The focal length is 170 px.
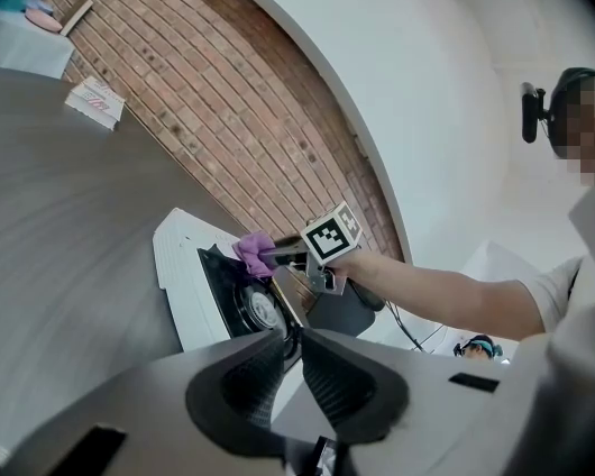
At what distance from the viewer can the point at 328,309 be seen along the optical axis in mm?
931

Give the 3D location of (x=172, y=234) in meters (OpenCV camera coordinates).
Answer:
(-0.194, -0.008, 0.227)

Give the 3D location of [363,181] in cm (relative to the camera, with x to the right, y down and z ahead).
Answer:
(34.2, -29.7, 84.3)

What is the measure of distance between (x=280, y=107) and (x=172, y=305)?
75.9 centimetres

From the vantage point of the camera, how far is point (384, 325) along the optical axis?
114.1cm

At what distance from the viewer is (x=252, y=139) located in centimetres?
63.0

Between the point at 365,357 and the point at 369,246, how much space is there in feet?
3.528

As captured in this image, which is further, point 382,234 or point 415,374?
point 382,234

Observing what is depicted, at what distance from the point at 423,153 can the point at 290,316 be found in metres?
0.948

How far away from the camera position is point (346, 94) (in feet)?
1.773

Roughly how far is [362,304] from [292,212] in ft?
2.431

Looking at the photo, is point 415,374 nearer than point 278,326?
Yes

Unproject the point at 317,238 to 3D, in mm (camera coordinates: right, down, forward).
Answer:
(31, 1, 263)

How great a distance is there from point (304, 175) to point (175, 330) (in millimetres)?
732

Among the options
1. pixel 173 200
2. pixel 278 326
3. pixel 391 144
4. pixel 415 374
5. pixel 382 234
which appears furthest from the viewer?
pixel 382 234

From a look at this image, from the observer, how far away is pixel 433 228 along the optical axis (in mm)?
948

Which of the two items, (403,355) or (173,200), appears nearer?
(403,355)

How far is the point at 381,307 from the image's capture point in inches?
41.18

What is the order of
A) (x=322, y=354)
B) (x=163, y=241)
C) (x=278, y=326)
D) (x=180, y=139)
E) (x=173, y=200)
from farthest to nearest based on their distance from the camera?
(x=180, y=139) → (x=173, y=200) → (x=278, y=326) → (x=163, y=241) → (x=322, y=354)

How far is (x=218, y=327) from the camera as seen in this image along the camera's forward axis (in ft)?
0.537

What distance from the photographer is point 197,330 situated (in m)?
0.160

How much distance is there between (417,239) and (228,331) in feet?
3.730

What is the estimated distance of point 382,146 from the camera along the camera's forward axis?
0.645 meters
